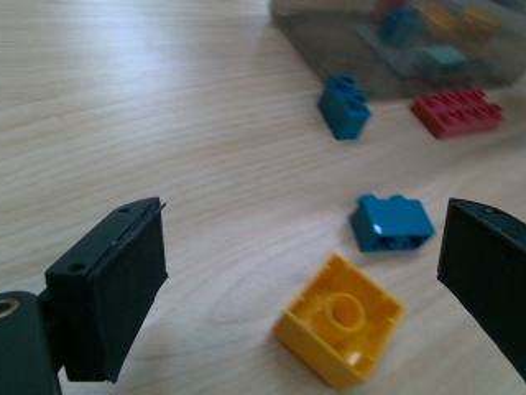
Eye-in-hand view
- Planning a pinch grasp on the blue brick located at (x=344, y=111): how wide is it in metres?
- around 0.026 m
